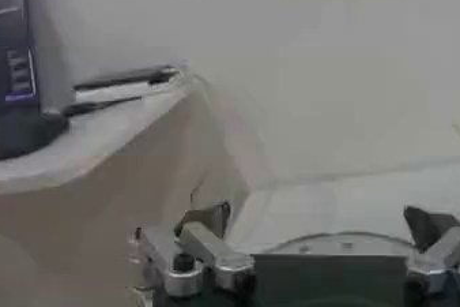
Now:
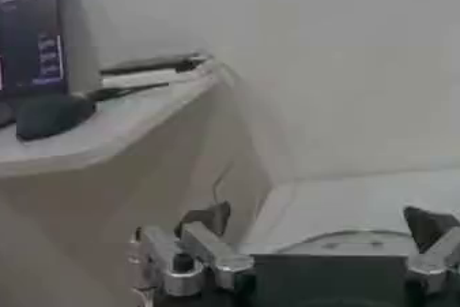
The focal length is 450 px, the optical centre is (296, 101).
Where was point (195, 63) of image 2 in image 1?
[167, 75]
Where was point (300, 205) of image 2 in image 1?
[275, 210]
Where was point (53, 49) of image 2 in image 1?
[24, 66]
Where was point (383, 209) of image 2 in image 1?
[355, 210]
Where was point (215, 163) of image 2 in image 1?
[192, 171]
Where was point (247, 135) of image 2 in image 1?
[222, 143]
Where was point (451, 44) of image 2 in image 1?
[415, 49]
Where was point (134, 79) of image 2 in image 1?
[107, 93]
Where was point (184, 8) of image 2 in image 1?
[155, 21]
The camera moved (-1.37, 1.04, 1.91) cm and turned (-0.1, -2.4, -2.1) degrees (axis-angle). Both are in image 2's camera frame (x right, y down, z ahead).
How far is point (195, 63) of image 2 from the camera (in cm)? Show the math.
Match in image 1: (167, 75)
Lens distortion: small
Corrected for the turn = (167, 75) rotated by (0.1, 2.4, 2.1) degrees = (188, 70)
Disparity in x = 188 - 195 = -7 px, too small to triangulate
Depth by eye: about 68.7 cm
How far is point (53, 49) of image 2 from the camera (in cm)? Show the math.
Match in image 1: (24, 66)
Lens distortion: small
Corrected for the turn = (24, 66) rotated by (0.1, 2.4, 2.1) degrees = (51, 57)
Disparity in y = 57 - 49 = 8 px, too small to triangulate
Depth by eye: about 73.1 cm
